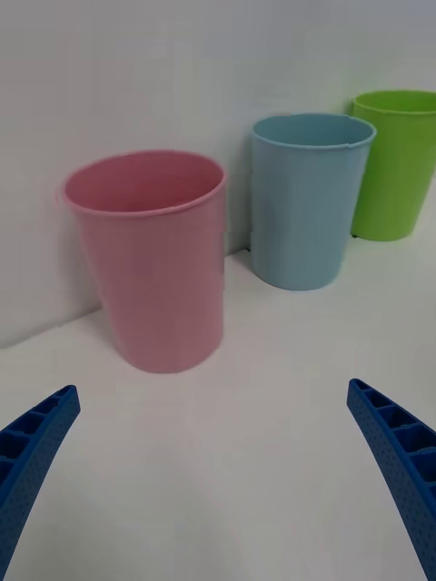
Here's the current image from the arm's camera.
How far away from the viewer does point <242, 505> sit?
Somewhere near 32.0 centimeters.
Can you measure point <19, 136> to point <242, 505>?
Straight line: 42.6 centimeters.
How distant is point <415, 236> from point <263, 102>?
That's roughly 38.0 centimeters.
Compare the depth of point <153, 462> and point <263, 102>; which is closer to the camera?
point <153, 462>
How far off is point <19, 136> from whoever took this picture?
The camera is 37.0 centimeters from point <19, 136>.
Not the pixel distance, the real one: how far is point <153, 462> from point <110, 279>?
18.9 centimeters
